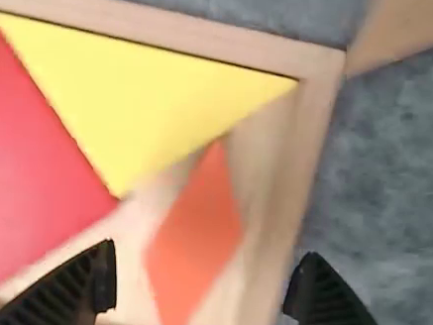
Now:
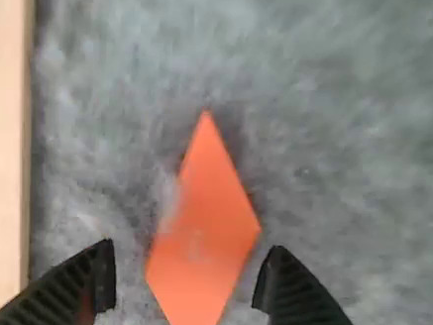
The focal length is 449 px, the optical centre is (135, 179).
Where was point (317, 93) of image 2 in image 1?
out of view
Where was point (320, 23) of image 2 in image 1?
out of view
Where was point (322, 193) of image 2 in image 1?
out of view
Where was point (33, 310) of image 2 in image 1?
on the gripper
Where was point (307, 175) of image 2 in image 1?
out of view
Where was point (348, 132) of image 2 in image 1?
out of view
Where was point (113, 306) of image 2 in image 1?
on the gripper
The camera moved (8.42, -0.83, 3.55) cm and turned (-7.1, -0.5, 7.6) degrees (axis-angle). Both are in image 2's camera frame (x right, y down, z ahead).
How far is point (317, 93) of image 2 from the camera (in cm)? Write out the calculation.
Same point in image 1: out of view, so can't triangulate
Depth by eye ≈ 11.8 cm
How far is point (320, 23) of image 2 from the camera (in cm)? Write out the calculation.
Same point in image 1: out of view, so can't triangulate
Depth by eye ≈ 11.2 cm
